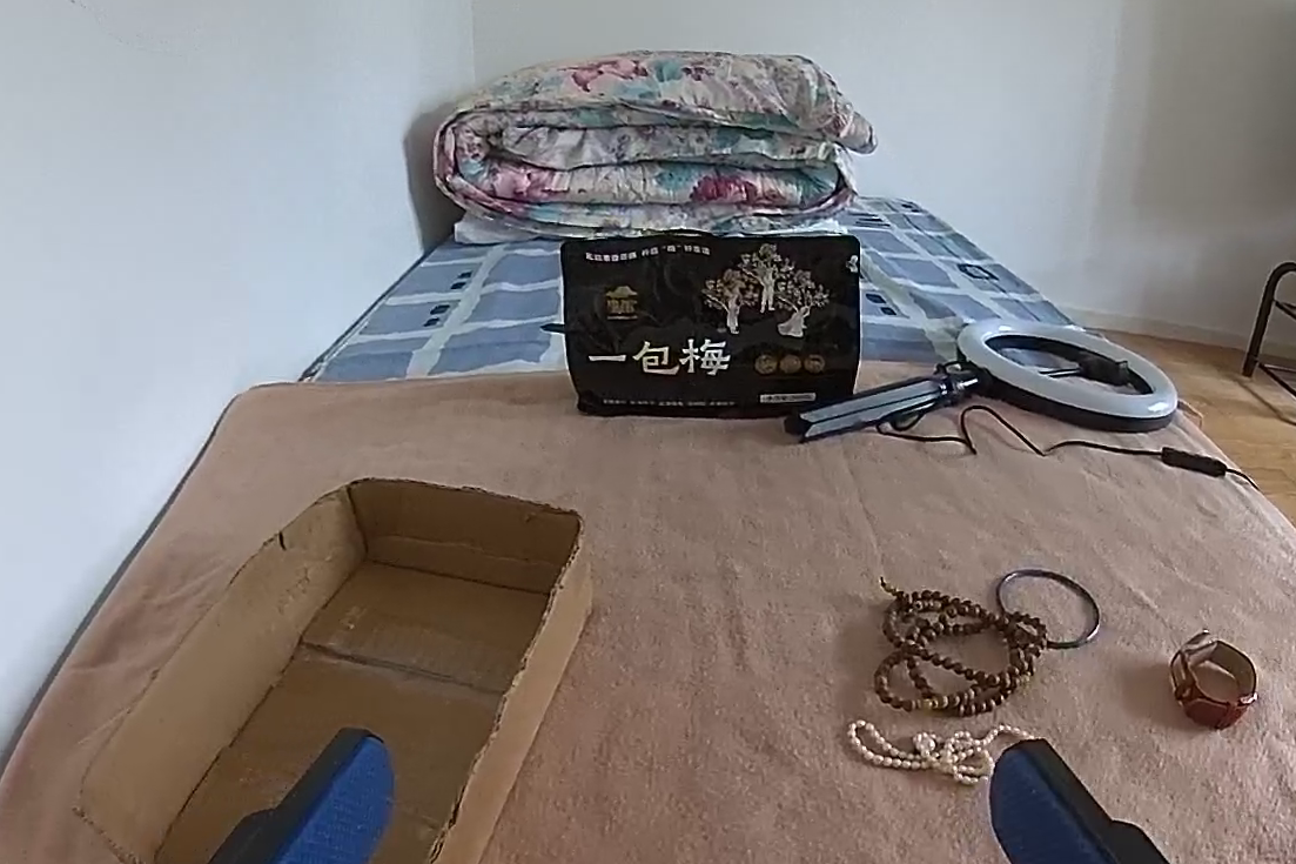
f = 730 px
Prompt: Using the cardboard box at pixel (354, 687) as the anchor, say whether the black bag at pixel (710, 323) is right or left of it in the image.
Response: Right

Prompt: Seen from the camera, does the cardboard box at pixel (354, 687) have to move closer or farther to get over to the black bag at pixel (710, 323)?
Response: Farther

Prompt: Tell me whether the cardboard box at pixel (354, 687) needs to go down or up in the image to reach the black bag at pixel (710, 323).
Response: Up

